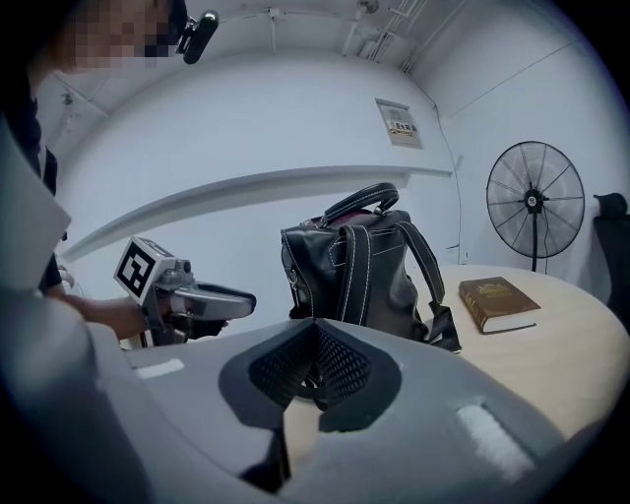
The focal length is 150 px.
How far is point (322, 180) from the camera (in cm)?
109.2
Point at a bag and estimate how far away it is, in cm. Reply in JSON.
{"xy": [348, 251], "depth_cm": 14.5}
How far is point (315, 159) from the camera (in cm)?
94.2
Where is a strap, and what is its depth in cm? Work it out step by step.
Position in the image: (355, 285)
Endpoints: (343, 274), (369, 276)
Size in pixels = sqrt((369 - 343)^2 + (276 - 274)^2) = 26 px
True size ≈ 2.6 cm
Distance = focal length * true size / size in pixels = 150 * 2.6 / 26 = 15.0 cm
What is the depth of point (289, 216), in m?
1.057
